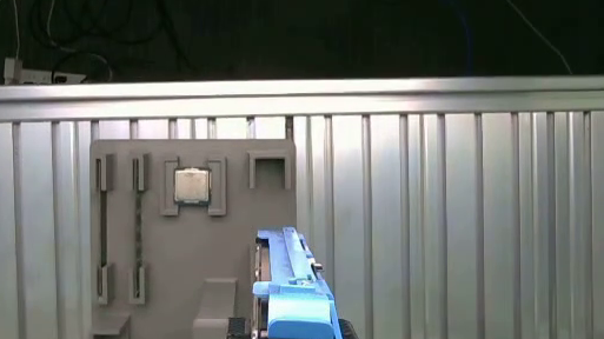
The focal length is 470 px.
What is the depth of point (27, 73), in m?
1.255
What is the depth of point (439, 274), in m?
0.485
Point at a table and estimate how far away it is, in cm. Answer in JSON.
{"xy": [457, 244], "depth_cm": 48.5}
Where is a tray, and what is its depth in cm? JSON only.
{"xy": [185, 256], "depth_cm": 46.7}
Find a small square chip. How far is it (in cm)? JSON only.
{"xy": [192, 185], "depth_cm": 45.5}
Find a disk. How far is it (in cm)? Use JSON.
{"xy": [299, 319], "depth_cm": 12.6}
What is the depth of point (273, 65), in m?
1.299
